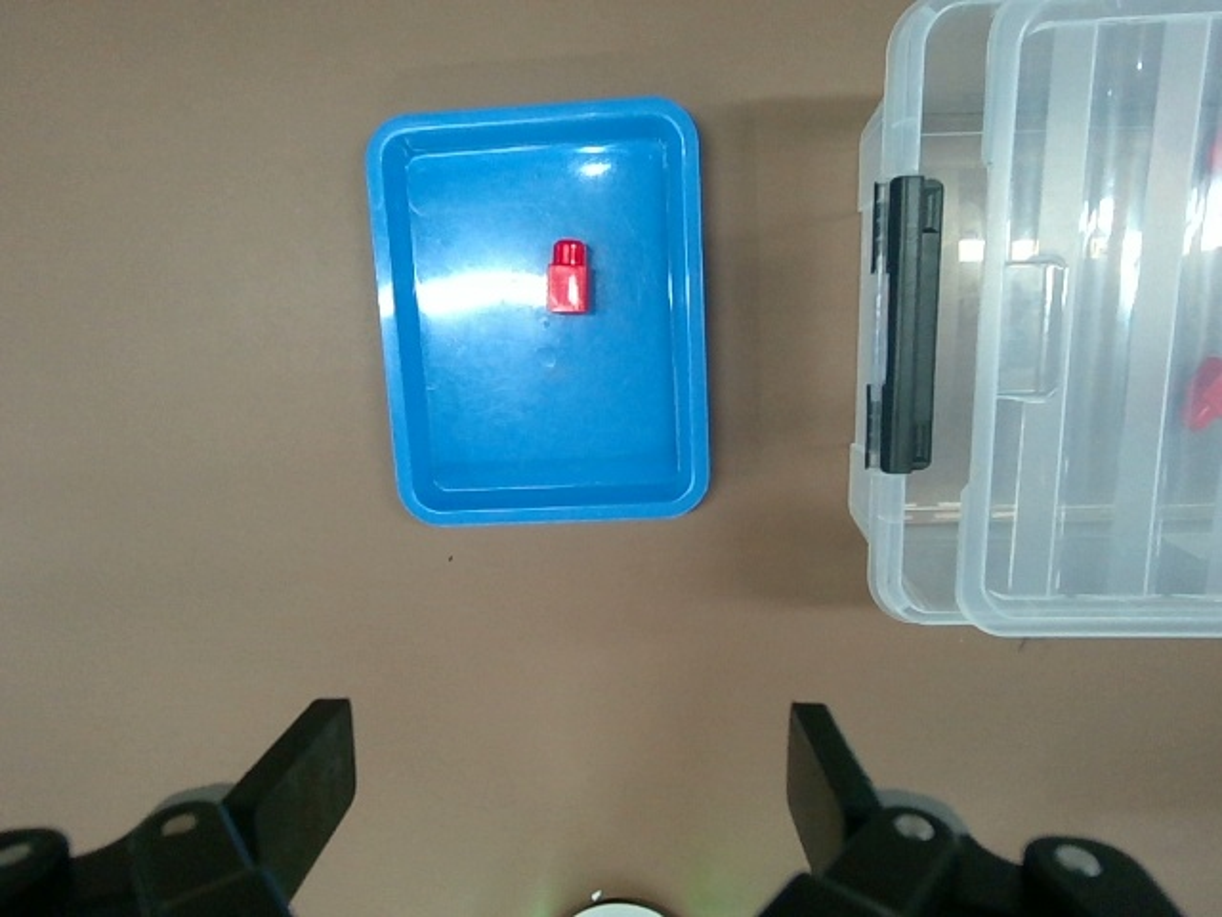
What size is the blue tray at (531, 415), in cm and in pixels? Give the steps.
Physical size ~ 32.7 cm
Edges: (530, 108), (548, 518)
Size in the image = sqrt((548 - 530)**2 + (518 - 108)**2) = 410 px
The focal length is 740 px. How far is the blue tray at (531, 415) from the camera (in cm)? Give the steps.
Depth = focal length * physical size / size in the image = 740 * 32.7 / 410 = 59.0 cm
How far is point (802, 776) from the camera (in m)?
0.138
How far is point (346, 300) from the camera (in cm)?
63.3
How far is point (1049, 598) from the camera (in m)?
0.475
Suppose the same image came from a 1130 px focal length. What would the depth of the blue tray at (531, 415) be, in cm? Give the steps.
Depth = focal length * physical size / size in the image = 1130 * 32.7 / 410 = 90.1 cm
